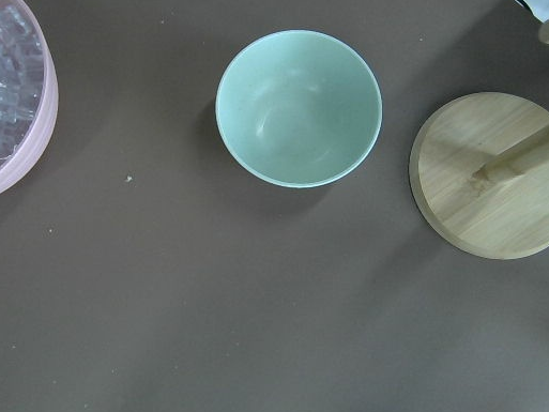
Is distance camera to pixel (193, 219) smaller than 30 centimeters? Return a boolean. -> False
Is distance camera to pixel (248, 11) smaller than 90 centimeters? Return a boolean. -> True
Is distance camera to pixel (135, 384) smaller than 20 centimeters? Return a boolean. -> False
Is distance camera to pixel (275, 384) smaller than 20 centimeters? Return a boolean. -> False
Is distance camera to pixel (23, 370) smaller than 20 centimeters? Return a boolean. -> False
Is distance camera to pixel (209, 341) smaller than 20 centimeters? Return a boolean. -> False
